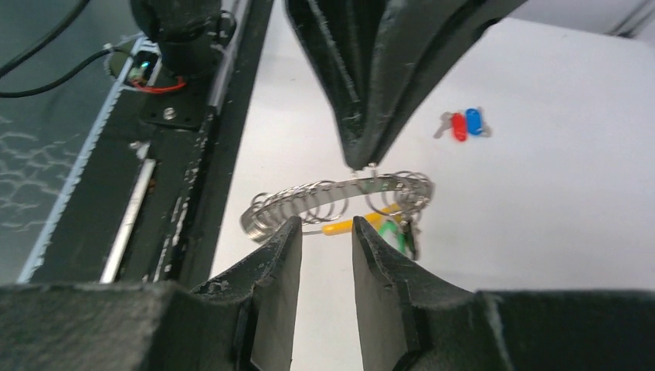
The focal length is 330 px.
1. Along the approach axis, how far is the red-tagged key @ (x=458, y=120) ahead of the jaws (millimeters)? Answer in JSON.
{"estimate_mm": 280}
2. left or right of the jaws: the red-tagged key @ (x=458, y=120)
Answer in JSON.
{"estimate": "right"}
